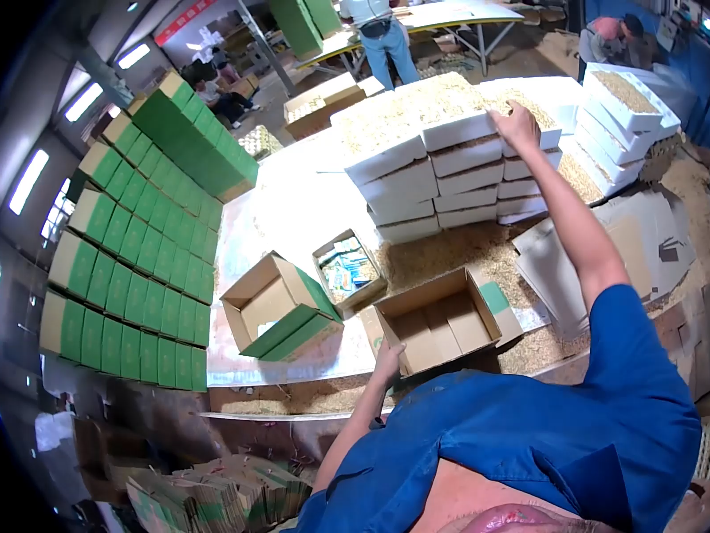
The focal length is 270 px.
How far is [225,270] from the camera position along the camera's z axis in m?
1.213

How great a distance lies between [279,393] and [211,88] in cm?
422.6

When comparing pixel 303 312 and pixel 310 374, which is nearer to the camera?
pixel 303 312

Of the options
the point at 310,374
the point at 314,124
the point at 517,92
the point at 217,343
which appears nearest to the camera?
the point at 517,92

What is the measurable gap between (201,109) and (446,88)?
3.651 ft

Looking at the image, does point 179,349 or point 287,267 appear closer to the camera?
point 287,267

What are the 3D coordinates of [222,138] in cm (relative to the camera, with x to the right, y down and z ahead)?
(-68.9, -63.2, 115.5)

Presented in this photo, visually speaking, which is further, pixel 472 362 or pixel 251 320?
pixel 251 320

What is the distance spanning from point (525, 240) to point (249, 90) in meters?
4.776

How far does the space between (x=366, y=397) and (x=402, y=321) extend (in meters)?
0.289

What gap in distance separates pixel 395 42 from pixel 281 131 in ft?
5.047

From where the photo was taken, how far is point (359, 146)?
0.561 m

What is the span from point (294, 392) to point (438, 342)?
2.028 ft

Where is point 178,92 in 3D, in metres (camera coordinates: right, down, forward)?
(-0.809, -0.740, 0.822)

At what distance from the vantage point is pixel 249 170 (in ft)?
4.459

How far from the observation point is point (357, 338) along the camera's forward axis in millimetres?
841

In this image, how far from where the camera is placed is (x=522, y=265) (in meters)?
0.628

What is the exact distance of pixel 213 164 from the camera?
1177 mm

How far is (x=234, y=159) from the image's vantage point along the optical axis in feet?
4.118

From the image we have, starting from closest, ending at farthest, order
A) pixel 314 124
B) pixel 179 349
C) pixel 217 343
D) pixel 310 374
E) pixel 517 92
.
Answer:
pixel 517 92 → pixel 310 374 → pixel 179 349 → pixel 217 343 → pixel 314 124

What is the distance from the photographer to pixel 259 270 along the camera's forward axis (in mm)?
766

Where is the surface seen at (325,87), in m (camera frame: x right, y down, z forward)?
(-0.271, -1.359, 1.753)

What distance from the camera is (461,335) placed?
2.285ft
